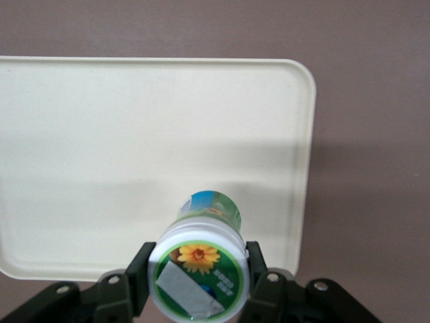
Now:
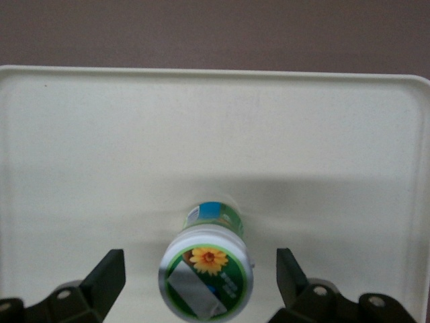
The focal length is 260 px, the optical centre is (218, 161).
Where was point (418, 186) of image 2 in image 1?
[299, 145]
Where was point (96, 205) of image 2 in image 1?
[60, 163]
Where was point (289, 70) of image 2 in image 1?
[197, 56]
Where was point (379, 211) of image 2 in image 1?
[270, 164]
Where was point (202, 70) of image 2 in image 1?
[128, 58]
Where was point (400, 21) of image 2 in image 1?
[282, 14]
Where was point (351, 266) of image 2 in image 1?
[251, 204]
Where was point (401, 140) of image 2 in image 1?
[285, 110]
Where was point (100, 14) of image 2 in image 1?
[45, 11]
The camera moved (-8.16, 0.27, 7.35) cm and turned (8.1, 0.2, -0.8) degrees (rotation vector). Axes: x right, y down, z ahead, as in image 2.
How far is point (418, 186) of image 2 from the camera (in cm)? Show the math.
Match in image 1: (299, 145)
Lens distortion: small
Without the rotation = (299, 145) rotated by (-8.1, -0.2, 0.8) degrees = (298, 183)
Disparity in x = 298 - 418 = -120 px
Pixels from centre = 298 - 218 = 80 px
Depth = (focal length * move right - pixels from centre * move ahead) / disparity = (260 * (-8.16) - 80 * 7.35) / (-120) = (-2121.6 - 588) / (-120) = -2709.6 / (-120) = 22.6 cm
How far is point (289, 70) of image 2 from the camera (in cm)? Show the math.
Match in image 1: (197, 56)
Lens distortion: small
Without the rotation = (197, 56) rotated by (-8.1, -0.2, 0.8) degrees = (198, 96)
Disparity in x = 198 - 289 = -91 px
Pixels from centre = 198 - 218 = -20 px
Depth = (focal length * move right - pixels from centre * move ahead) / disparity = (260 * (-8.16) - (-20) * 7.35) / (-91) = (-2121.6 - (-147)) / (-91) = -1974.6 / (-91) = 21.7 cm
